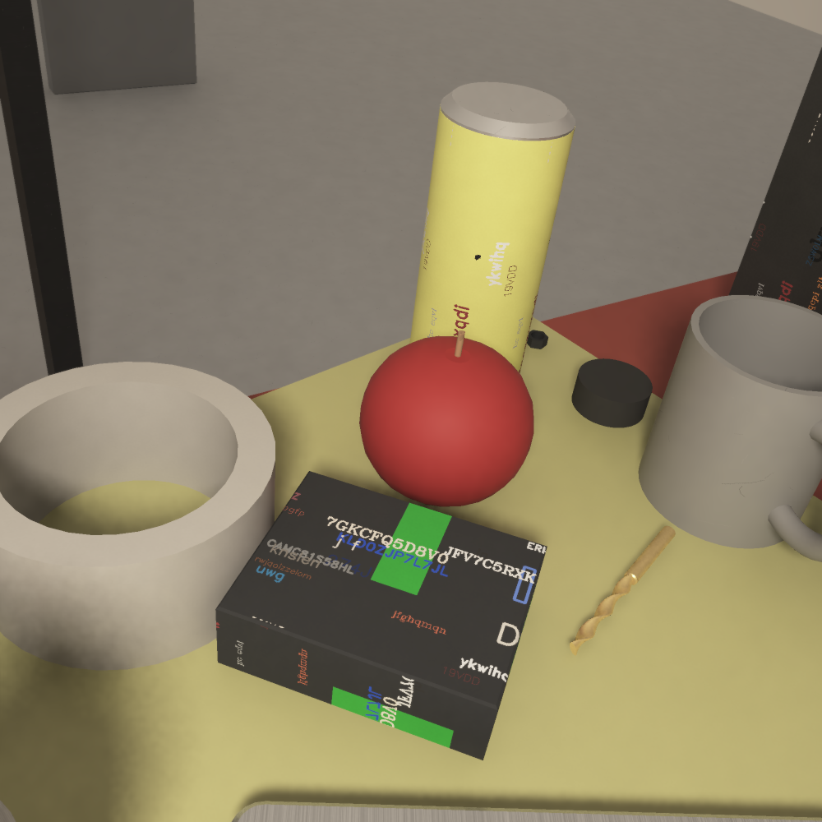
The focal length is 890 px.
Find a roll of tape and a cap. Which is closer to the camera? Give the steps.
Roll of tape: at (135, 573), depth ~ 25.8 cm
Cap: at (611, 393), depth ~ 40.6 cm
Depths: 25.8 < 40.6
Closer: roll of tape
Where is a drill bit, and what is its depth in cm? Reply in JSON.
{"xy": [624, 586], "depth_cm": 32.9}
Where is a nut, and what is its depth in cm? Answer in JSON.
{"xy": [537, 339], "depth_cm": 45.4}
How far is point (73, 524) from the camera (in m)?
0.33
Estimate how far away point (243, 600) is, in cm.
27.5
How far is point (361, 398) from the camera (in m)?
0.41
